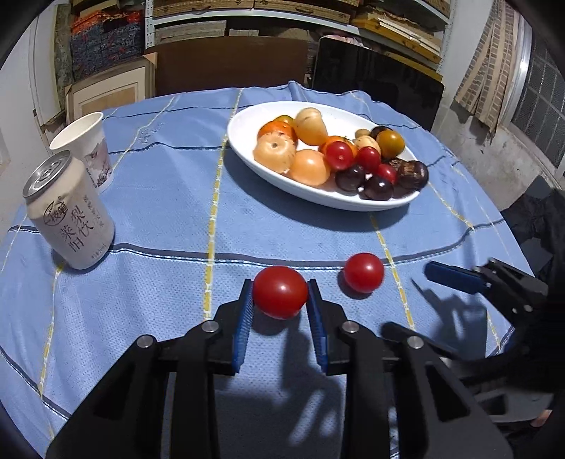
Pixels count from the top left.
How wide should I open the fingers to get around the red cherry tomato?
2.9 cm
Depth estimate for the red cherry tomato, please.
10.5 cm
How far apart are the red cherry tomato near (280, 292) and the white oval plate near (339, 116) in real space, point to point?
33.9 cm
